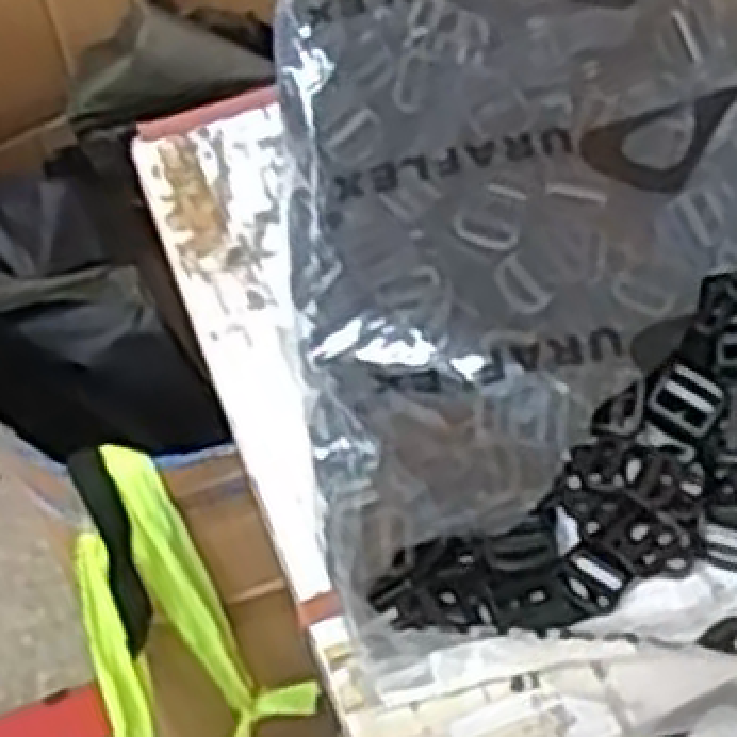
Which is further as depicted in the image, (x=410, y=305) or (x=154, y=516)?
(x=154, y=516)

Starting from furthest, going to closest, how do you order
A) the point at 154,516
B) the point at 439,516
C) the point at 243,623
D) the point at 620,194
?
the point at 243,623
the point at 154,516
the point at 620,194
the point at 439,516

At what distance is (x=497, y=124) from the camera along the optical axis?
62.2 centimetres

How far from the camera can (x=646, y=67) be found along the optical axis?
63.7 cm

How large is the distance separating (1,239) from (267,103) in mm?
448

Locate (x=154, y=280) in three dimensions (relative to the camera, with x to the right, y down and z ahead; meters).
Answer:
(-0.149, -0.062, 1.102)

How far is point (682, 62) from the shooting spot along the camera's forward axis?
0.627 metres

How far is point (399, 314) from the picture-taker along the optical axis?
0.602m

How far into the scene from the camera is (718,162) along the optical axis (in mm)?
606

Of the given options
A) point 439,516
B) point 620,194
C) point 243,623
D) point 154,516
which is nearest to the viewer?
point 439,516

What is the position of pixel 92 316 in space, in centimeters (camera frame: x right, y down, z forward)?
(-19.2, -3.6, 110.2)

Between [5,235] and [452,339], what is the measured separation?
59.8 centimetres

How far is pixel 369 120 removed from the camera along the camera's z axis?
639 millimetres

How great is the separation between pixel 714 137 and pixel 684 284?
66 millimetres

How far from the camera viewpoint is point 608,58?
63.9 centimetres

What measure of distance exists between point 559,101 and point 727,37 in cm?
7.7

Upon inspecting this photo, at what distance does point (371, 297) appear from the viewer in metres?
0.605

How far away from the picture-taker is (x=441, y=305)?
599 mm

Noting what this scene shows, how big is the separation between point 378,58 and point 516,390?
166 millimetres

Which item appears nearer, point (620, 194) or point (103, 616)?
point (620, 194)

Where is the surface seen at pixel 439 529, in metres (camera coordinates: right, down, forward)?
(0.026, 0.057, 0.549)

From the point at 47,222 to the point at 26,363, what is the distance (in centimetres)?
10.2

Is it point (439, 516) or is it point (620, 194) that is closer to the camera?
point (439, 516)
